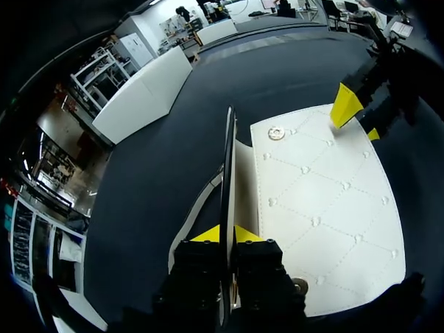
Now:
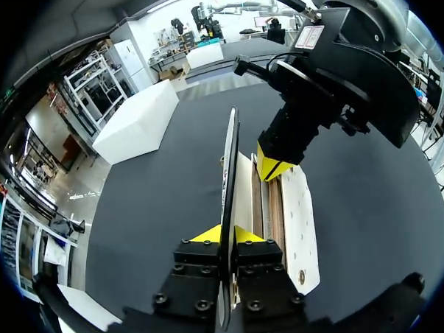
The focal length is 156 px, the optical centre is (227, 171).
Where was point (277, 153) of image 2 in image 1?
moved
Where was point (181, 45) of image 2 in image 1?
[190, 32]
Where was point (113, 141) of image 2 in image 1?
[114, 113]
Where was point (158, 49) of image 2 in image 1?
[166, 39]
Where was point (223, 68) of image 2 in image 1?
[238, 39]
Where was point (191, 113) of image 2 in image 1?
[207, 74]
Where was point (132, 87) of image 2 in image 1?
hidden
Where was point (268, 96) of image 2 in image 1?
[297, 51]
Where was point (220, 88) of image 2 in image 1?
[239, 50]
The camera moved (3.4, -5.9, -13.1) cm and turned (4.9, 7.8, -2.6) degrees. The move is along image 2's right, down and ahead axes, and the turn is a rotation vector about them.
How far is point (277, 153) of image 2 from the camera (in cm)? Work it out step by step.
In image 1: it moved, so can't triangulate
Estimated depth: about 14.3 cm
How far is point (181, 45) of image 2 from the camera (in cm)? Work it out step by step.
In image 1: (190, 32)
Lens distortion: too large to triangulate
Estimated depth: about 368.9 cm
